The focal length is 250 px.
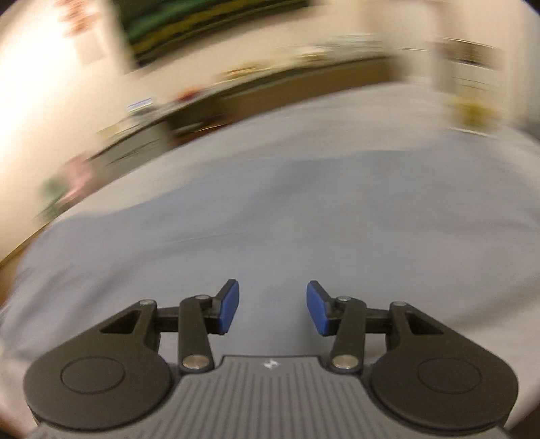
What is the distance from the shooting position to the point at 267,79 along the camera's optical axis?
4.583ft

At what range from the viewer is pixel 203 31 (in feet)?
4.239

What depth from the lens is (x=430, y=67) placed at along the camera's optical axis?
1.254m

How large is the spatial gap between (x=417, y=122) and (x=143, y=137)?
1.711m

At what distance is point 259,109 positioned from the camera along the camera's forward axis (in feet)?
4.901

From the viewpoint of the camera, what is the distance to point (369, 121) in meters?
0.404

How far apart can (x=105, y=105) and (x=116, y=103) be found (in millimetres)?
119

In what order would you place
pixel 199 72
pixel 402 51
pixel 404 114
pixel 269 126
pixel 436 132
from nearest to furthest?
pixel 436 132 → pixel 404 114 → pixel 269 126 → pixel 402 51 → pixel 199 72

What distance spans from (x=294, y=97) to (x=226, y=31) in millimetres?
770

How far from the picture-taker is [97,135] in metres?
1.748

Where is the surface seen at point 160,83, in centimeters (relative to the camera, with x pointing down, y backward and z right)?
(-119.6, -158.0, -87.7)

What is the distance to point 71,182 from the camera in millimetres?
1988

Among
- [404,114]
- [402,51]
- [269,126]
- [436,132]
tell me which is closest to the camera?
[436,132]

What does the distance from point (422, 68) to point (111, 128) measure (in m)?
2.530

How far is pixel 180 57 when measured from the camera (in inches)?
57.60

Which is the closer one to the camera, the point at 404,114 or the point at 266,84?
the point at 404,114

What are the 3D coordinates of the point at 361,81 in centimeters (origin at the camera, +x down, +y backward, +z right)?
(-104.6, -140.5, 60.3)

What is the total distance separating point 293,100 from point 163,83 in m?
1.042

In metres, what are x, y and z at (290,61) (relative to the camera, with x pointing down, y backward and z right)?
(-1.226, -1.466, 0.125)

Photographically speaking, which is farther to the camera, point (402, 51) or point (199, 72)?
point (199, 72)

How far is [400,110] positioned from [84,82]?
91.99 inches

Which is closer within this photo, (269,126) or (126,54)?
(269,126)

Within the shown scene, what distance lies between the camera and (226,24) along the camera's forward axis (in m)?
1.285
